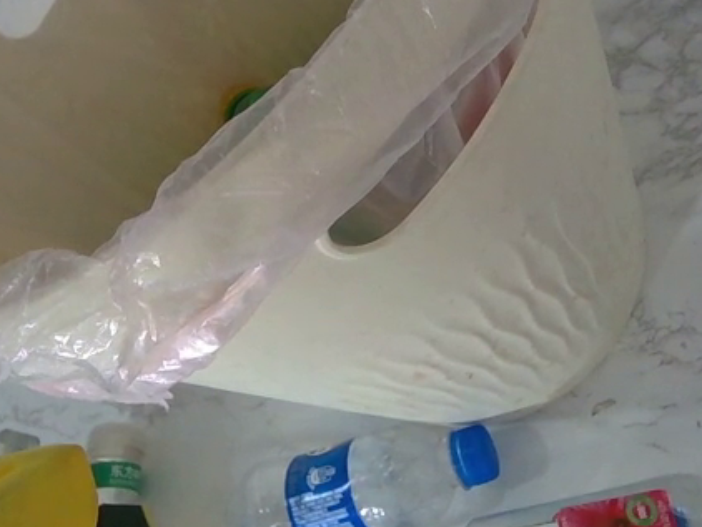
Query: How far from the camera would you say the bin at pixel (498,293) is? A rough figure will do.
Result: 22 cm
Query: Looking at this photo, would you say the spot at (386,148) is nearer to the camera than the spot at (80,147)?
Result: yes
Query: In the actual world, the spot at (363,231) is how far from the bin at pixel (498,293)? A rough figure will do.
Result: 8 cm
Query: From the camera's point of view, is the spot at (611,383) or the spot at (363,231) farther away?
Result: the spot at (611,383)
